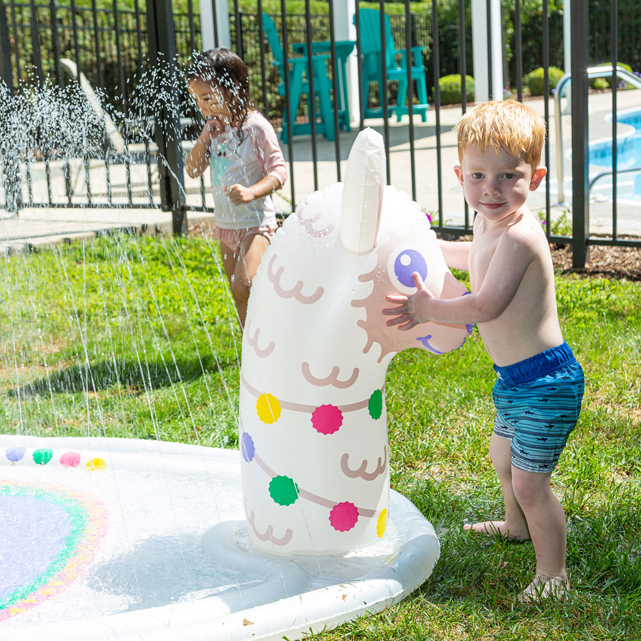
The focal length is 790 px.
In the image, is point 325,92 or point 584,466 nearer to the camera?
point 584,466

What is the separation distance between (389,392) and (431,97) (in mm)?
18250

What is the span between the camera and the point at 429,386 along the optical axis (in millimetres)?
3459

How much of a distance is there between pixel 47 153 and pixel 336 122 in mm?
2657

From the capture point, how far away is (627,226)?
6.04 m

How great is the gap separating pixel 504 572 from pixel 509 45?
76.4 feet

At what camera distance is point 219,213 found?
3631mm

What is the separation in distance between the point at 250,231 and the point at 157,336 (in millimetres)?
1231

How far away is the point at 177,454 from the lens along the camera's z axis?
2.85m

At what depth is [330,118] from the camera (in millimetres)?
13102

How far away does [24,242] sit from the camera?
20.9 feet

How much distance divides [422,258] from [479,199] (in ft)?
0.68

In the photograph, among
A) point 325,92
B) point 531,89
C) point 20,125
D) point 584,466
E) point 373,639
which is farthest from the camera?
point 531,89

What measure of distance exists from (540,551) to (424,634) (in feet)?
1.29

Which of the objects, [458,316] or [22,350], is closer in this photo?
[458,316]

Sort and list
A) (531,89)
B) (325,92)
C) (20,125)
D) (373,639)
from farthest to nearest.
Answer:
(531,89)
(325,92)
(20,125)
(373,639)

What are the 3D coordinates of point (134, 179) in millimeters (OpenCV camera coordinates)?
(-2022, -1532, 8539)

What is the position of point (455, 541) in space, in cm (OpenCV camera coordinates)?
(40, 65, 231)

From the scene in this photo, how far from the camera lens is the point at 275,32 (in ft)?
36.1

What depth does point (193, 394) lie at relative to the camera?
12.1 ft

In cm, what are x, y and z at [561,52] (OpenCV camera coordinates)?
(684, -760, 2236)

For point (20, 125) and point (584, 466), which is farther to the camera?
point (20, 125)

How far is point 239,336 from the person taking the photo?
4.44 m
